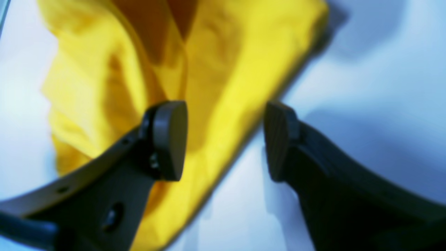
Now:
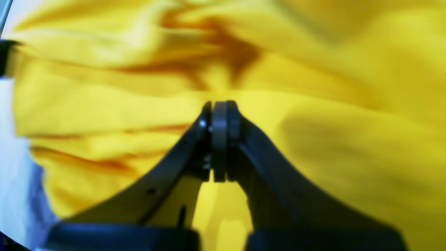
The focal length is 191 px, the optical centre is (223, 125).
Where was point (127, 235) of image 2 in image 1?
on the gripper
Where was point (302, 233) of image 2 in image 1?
on the gripper
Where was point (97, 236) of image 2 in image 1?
on the gripper
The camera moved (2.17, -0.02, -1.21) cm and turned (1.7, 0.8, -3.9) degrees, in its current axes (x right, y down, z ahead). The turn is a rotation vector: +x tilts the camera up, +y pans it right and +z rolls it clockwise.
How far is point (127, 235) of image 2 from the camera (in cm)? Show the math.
Match in image 1: it moves with the camera, so can't triangulate
Depth by eye ≈ 3.8 cm
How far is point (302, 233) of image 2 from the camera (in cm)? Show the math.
Match in image 1: it moves with the camera, so can't triangulate
Depth by eye ≈ 3.9 cm
